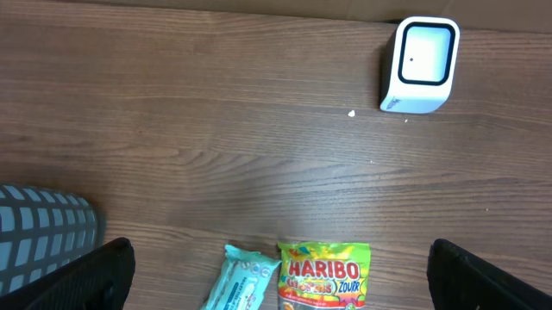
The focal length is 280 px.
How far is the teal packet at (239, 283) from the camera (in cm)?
39.9
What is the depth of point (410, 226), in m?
0.434
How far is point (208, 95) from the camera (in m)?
0.474
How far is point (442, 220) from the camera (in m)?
0.435
